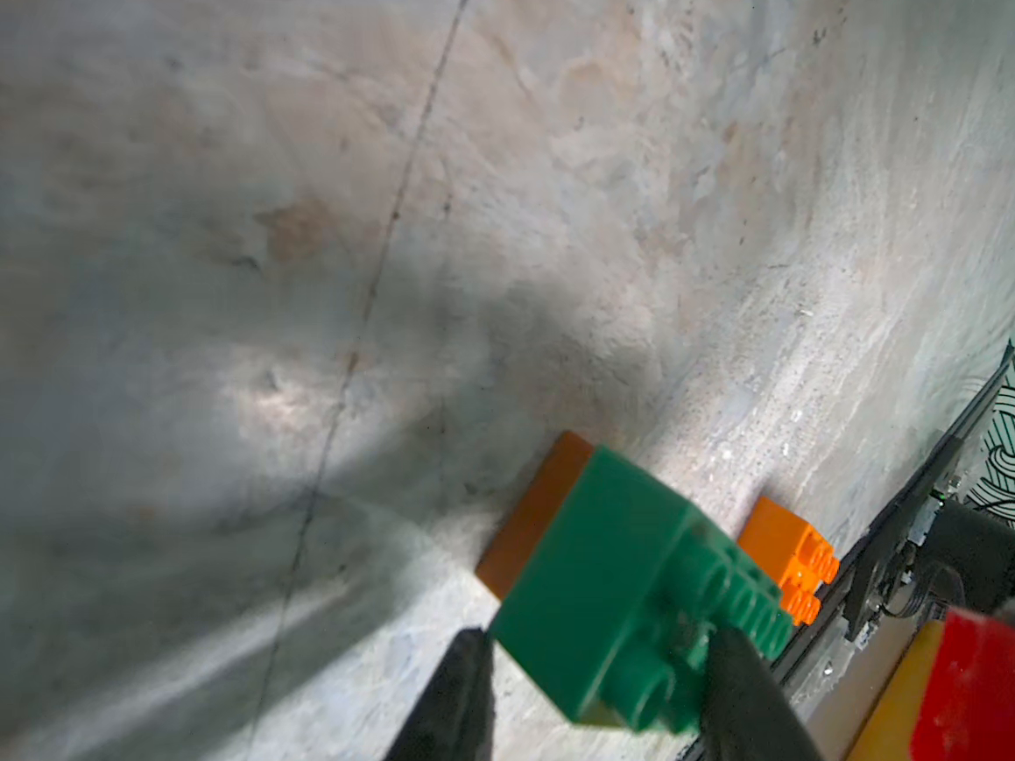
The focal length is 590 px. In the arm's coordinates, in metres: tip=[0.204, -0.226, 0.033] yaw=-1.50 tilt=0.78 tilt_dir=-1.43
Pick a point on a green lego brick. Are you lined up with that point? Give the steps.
Green lego brick: at (625, 598)
Spot straight below the gripper: (591, 648)
Gap right in the image ≈ 0.003 m
Gap up in the image ≈ 0.012 m
Image right, in the arm's axes = (cos(yaw), sin(yaw)) = (cos(-1.50), sin(-1.50)) = (0.071, -0.997)
Image up, in the arm's axes = (-sin(yaw), cos(yaw)) = (0.997, 0.071)
Move = gap right * image right + gap up * image up = 0.003 * (0.071, -0.997) + 0.012 * (0.997, 0.071) = (0.012, -0.002) m
New position = tip + move = (0.204, -0.226) + (0.012, -0.002) = (0.216, -0.228) m
Length of the move = sqrt(0.012^2 + (-0.002)^2) = 0.012 m
Lined up (within 0.02 m)? 0.012 < 0.02, so yes
